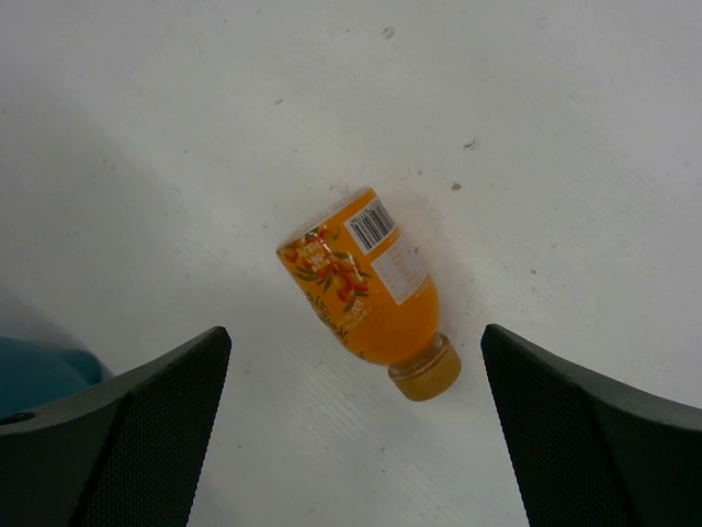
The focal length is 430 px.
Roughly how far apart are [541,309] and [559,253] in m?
0.036

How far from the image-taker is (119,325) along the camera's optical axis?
29.8 cm

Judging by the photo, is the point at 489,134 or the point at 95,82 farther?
the point at 95,82

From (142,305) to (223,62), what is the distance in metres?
0.174

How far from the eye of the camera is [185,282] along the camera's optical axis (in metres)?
0.292

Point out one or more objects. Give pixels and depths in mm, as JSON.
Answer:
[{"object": "orange bottle", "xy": [365, 288], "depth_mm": 211}]

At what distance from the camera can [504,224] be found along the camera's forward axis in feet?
0.879

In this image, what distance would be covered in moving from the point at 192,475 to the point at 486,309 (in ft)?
0.661

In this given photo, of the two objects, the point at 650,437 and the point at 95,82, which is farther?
the point at 95,82

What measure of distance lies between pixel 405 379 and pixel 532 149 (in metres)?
0.159

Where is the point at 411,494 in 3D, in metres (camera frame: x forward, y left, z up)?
(0.278, -0.034, -0.145)

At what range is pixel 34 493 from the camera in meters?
0.060

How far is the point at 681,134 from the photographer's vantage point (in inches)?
10.02

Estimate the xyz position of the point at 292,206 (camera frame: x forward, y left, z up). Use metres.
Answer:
(0.283, 0.044, 0.041)

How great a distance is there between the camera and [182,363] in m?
0.109

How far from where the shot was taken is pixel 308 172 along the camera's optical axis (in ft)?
0.922

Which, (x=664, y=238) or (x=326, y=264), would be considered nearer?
(x=326, y=264)

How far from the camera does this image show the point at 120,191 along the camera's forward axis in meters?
0.296
